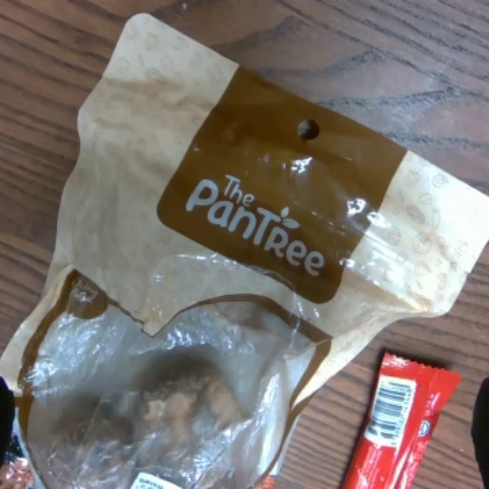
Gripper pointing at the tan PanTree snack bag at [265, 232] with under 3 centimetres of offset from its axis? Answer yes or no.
Yes
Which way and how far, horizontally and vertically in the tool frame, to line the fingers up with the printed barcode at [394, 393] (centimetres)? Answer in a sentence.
To line the gripper up with the printed barcode at [394, 393] in its own frame, it should move 6.8 centimetres to the right and 6.8 centimetres down.
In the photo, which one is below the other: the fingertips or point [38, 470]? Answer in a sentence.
In the photo, point [38, 470] is below the fingertips.
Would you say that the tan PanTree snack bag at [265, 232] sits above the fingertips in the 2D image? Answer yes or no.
Yes.
